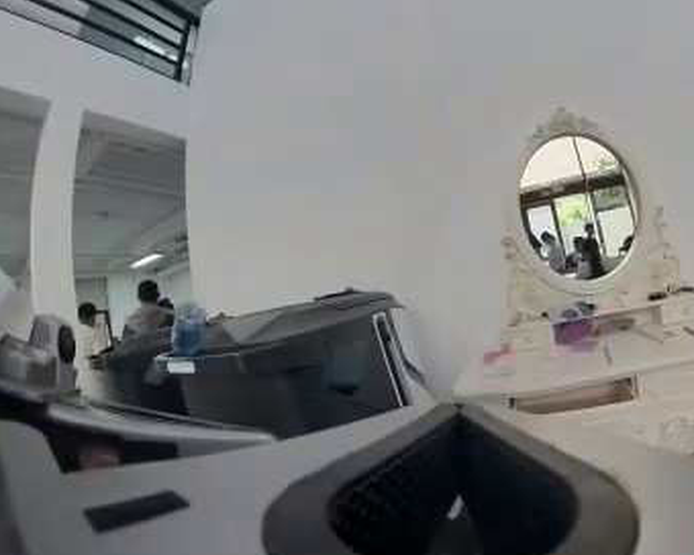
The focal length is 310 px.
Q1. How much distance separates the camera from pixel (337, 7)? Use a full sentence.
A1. Pixel (337, 7) is at a depth of 1387 millimeters.

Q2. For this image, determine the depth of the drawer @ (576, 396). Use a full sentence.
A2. The camera depth at the drawer @ (576, 396) is 611 millimeters.

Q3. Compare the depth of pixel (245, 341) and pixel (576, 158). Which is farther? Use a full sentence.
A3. Between pixel (576, 158) and pixel (245, 341), the one that lies farther from the camera is pixel (576, 158).

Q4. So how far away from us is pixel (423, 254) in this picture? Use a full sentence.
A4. Pixel (423, 254) has a depth from the camera of 1200 millimeters.

